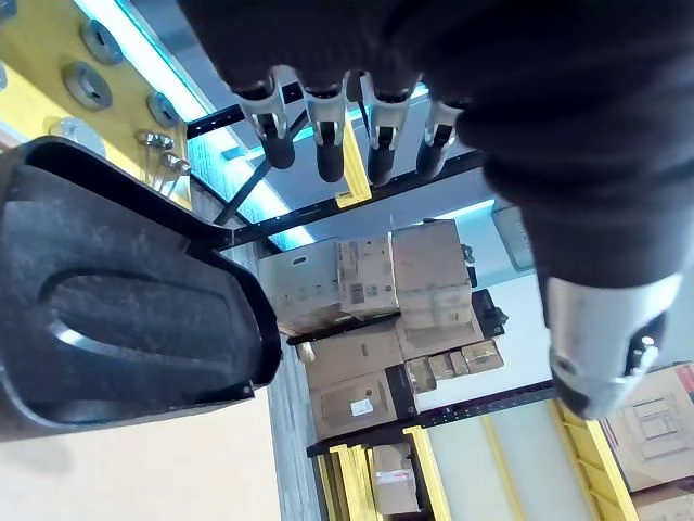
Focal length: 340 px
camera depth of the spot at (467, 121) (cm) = 9.1
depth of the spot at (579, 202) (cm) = 9.3
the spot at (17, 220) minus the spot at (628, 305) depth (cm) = 4.0
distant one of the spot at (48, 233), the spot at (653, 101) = spot at (48, 233)
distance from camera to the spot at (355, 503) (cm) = 134.2
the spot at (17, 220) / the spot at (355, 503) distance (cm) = 149.6
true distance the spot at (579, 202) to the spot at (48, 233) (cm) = 23.7
